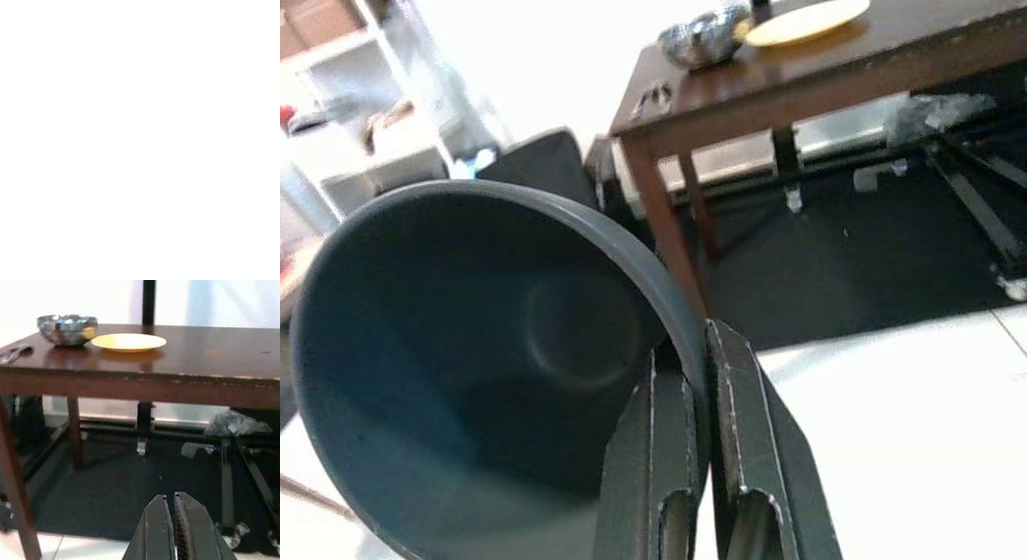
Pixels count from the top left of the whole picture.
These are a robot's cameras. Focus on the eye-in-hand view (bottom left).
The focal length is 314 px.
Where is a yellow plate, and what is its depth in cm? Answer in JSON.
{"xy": [129, 341], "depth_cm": 85.3}
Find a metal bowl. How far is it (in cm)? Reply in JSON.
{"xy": [66, 328], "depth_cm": 79.4}
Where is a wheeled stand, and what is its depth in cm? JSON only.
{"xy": [266, 492], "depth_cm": 117.8}
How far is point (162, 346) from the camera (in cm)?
84.7
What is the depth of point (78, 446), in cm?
144.2
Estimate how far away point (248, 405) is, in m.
0.64
